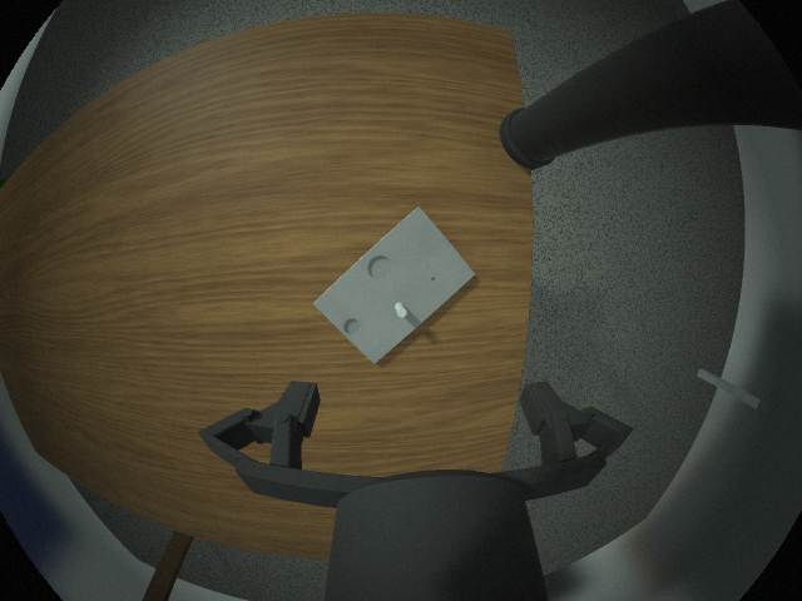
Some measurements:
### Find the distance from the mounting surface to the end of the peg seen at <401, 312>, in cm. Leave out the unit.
3

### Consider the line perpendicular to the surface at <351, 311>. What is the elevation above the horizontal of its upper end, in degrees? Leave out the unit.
90

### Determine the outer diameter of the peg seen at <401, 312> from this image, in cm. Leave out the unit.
1

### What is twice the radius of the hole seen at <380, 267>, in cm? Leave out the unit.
3

